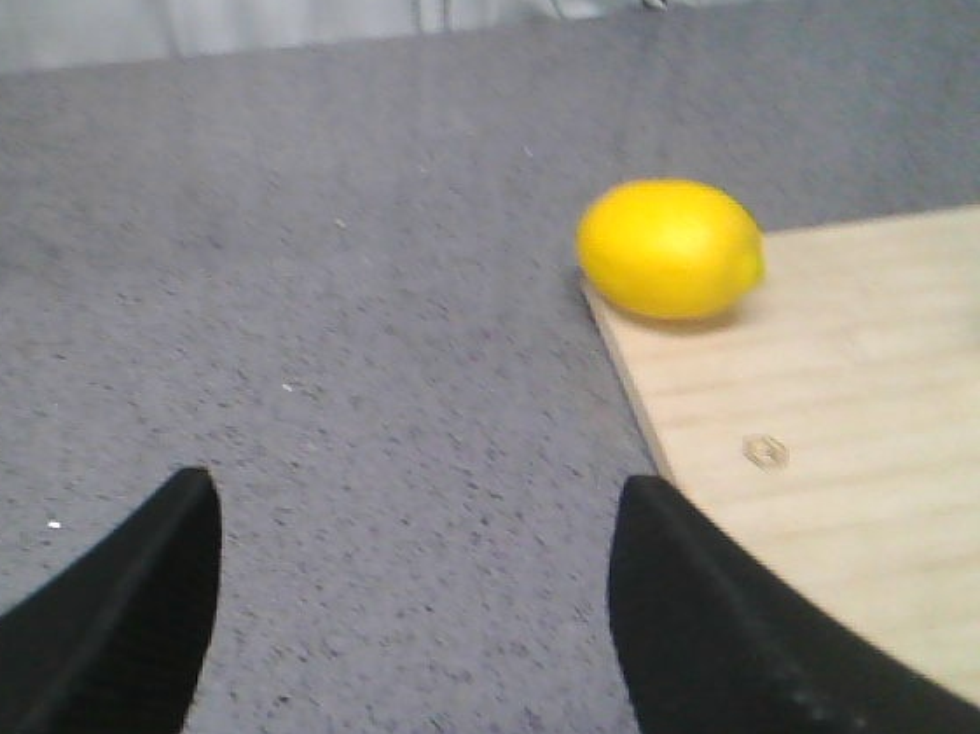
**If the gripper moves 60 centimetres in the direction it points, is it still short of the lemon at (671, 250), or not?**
no

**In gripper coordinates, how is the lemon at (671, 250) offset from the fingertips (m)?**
You'd move 0.114 metres right, 0.046 metres down and 0.262 metres forward.

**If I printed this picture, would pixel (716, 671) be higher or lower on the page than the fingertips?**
Pixel (716, 671) is lower in the picture.

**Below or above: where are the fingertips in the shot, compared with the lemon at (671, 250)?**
The fingertips appear below the lemon at (671, 250) in the shot.

